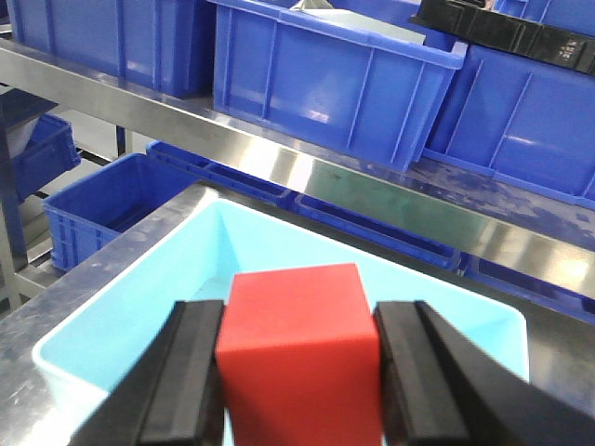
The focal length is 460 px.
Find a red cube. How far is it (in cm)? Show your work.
Location: (298, 352)
Opposite edges: (217, 358), (378, 354)
Size in pixels = √((378 − 217)² + (358 − 354)²) = 161 px
Physical size ≈ 3.3 cm
Distance from the camera = focal length × physical size / size in pixels = 460 × 3.3 / 161 = 9.4 cm
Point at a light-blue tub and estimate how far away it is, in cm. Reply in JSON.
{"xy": [84, 357], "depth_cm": 34.6}
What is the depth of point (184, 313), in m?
0.106
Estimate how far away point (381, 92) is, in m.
0.607
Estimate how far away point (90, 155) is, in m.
1.732
